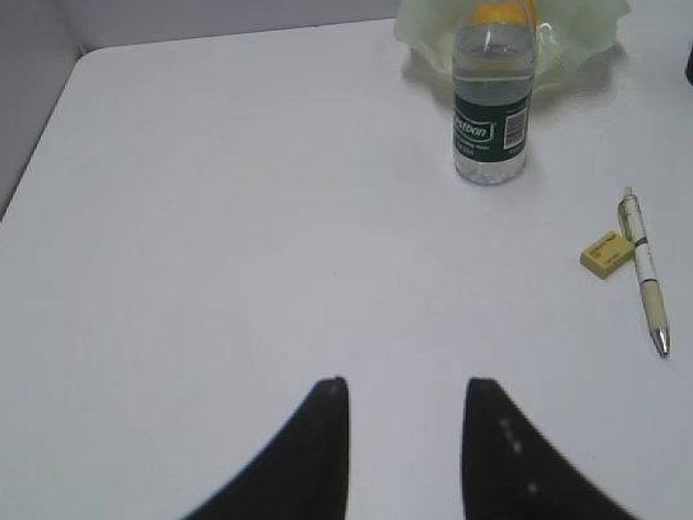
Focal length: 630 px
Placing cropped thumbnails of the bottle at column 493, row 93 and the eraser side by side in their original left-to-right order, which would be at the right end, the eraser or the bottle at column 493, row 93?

the eraser

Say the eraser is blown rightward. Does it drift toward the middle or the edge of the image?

the edge

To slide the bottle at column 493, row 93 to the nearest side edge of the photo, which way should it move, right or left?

right

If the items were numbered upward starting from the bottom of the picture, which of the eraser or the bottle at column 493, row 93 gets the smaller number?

the eraser

